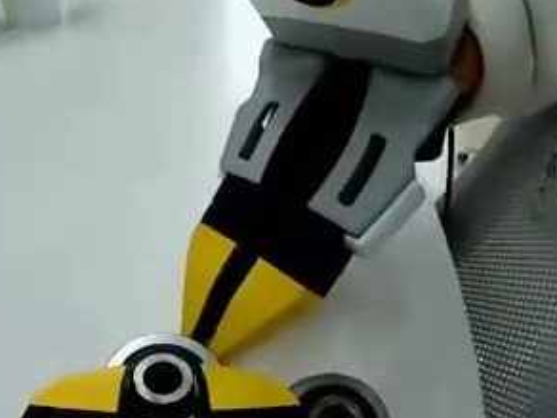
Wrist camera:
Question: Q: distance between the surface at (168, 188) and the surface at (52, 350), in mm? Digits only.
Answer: 129

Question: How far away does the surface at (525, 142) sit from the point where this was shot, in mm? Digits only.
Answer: 230

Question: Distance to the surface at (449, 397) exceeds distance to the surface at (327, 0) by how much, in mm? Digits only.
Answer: 39

